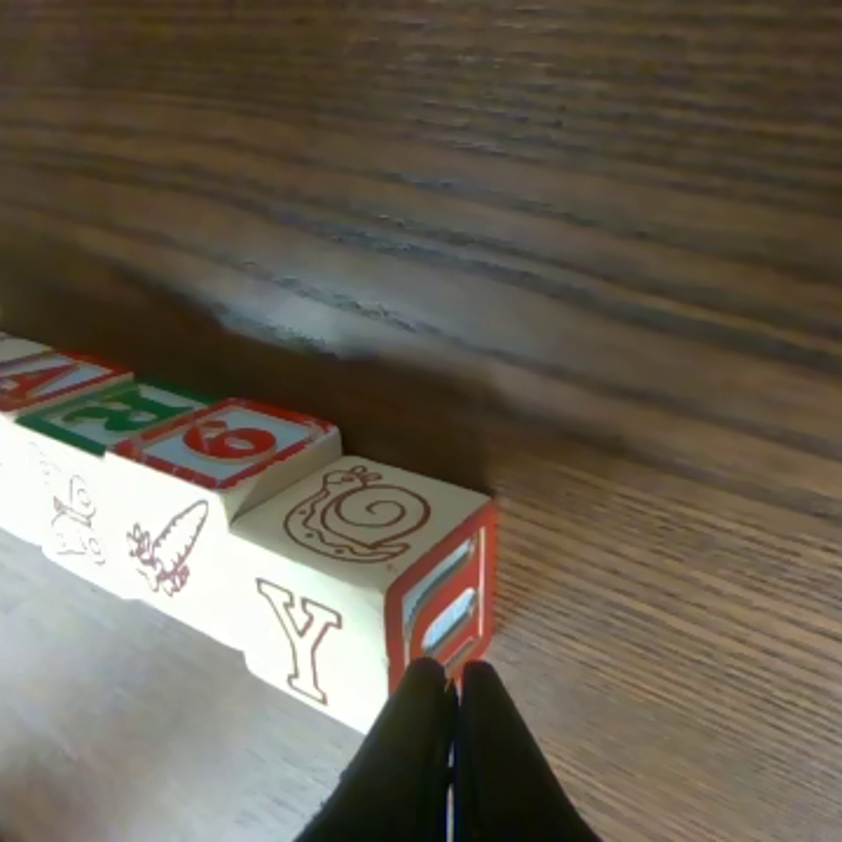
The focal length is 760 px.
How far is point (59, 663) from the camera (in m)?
0.248
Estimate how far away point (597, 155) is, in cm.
9.7
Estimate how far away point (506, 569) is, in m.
0.128
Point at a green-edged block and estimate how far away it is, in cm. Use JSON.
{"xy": [97, 419], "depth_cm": 14.0}
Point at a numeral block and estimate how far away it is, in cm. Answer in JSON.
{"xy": [197, 468], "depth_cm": 11.9}
